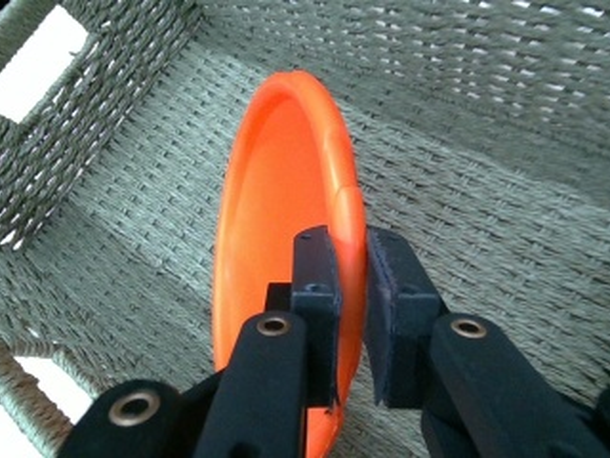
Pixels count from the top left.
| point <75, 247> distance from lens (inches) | 12.4 |
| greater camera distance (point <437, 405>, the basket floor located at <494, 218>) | basket floor located at <494, 218> |
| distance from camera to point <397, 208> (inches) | 10.1 |
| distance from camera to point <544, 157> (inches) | 9.5 |
